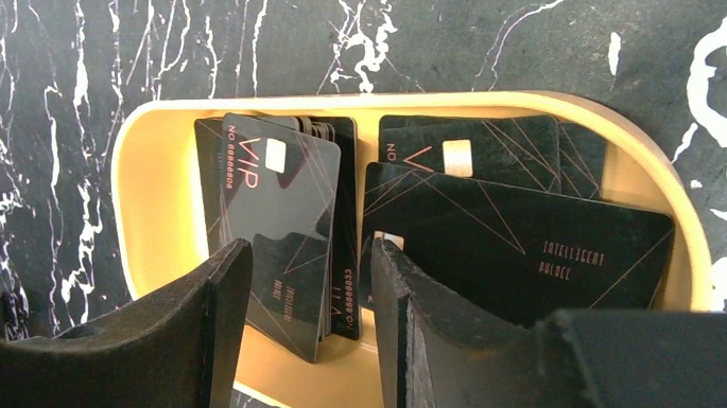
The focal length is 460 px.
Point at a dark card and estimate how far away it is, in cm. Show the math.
Location: (533, 251)
Edge pixels: (363, 227), (658, 281)
Size in the image = √((658 − 363)² + (281 − 227)²) = 300 px
Actual size ≈ 8.4 cm
Distance = focal length × actual size / size in the image = 460 × 8.4 / 300 = 12.9 cm
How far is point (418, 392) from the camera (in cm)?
7.0
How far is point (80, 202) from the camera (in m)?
0.30
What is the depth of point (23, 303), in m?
0.40
